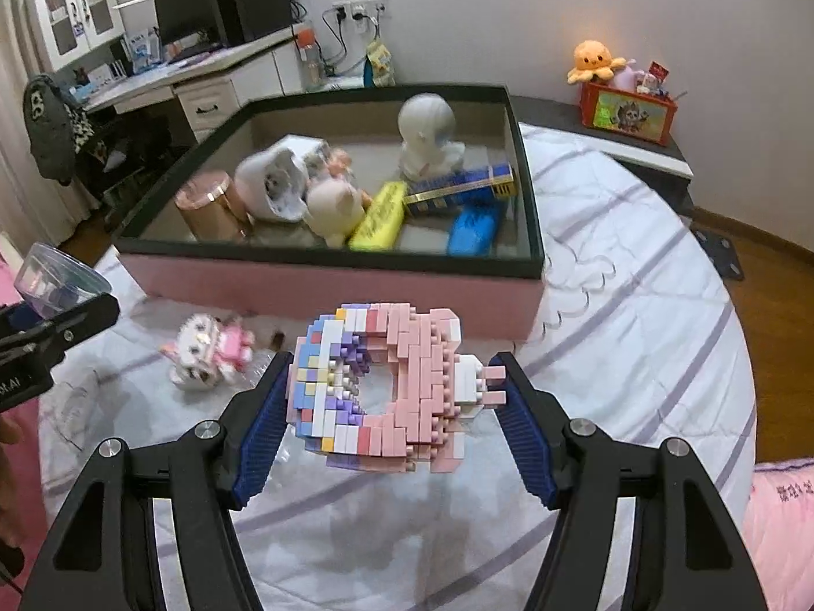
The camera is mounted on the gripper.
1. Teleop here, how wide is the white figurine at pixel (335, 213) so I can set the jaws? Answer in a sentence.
In reality, the white figurine at pixel (335, 213) is 40 millimeters wide.
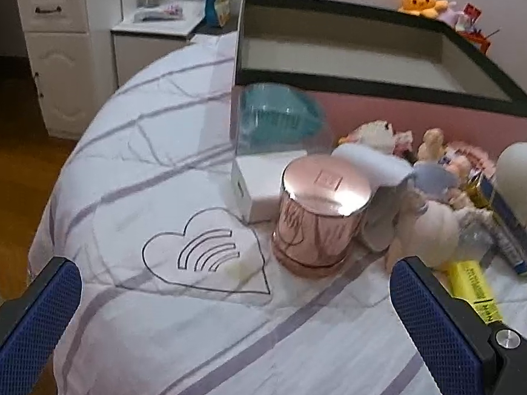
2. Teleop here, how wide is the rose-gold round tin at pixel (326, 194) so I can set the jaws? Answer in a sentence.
In reality, the rose-gold round tin at pixel (326, 194) is 40 millimeters wide.
